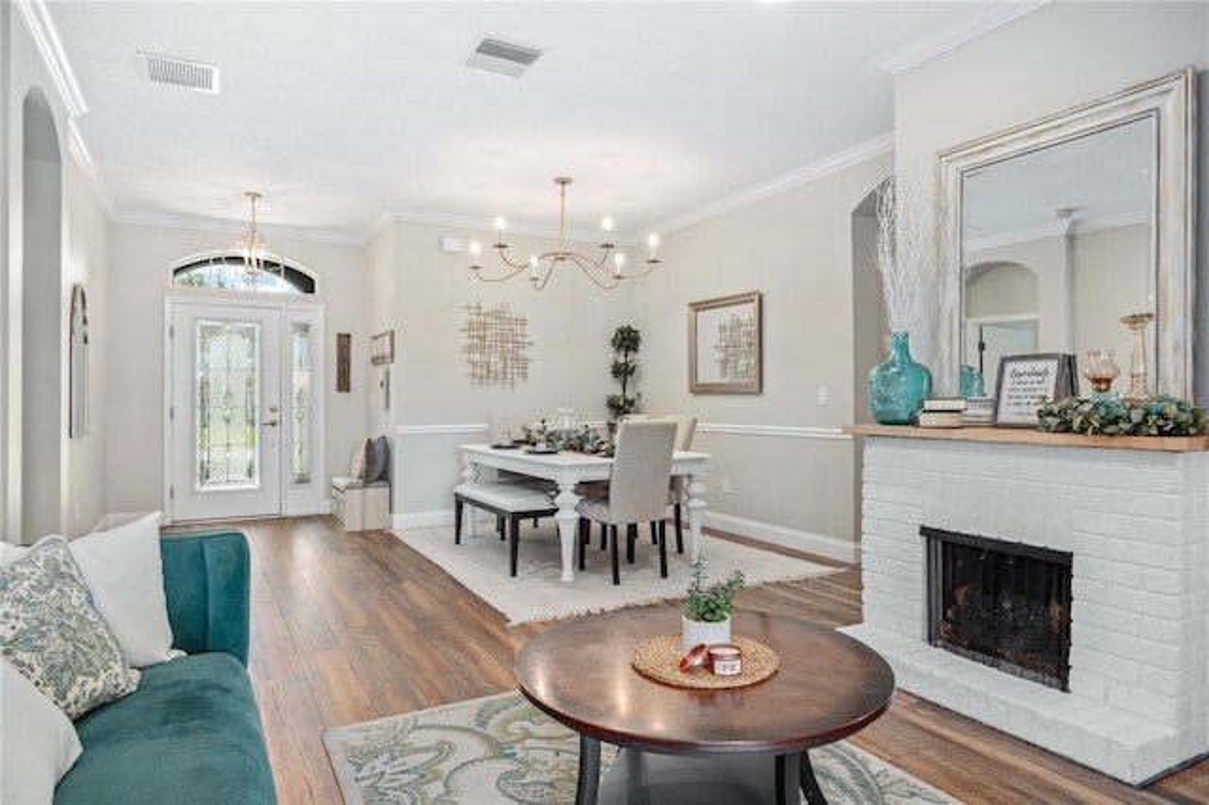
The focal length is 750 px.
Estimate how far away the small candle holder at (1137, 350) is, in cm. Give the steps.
Edge pixels: (1137, 312), (1137, 400)
Physical size ≈ 29.6 cm
Size in the image = 400 - 312 = 88 px
Distance from the camera = focal length * physical size / size in the image = 750 * 29.6 / 88 = 252.3 cm
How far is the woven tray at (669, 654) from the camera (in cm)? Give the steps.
Edge pixels: (631, 660), (779, 664)
Physical size ≈ 36.8 cm
Size in the image = sqrt((779 - 631)^2 + (664 - 660)^2) = 148 px
Distance from the camera = focal length * physical size / size in the image = 750 * 36.8 / 148 = 186.5 cm
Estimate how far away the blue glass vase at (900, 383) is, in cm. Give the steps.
Edge pixels: (900, 331), (900, 424)
Physical size ≈ 40.2 cm
Size in the image = 424 - 331 = 93 px
Distance from the camera = focal length * physical size / size in the image = 750 * 40.2 / 93 = 324.2 cm
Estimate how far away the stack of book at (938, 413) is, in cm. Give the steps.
Edge pixels: (917, 413), (963, 413)
Physical size ≈ 18.8 cm
Size in the image = 963 - 917 = 46 px
Distance from the camera = focal length * physical size / size in the image = 750 * 18.8 / 46 = 306.5 cm
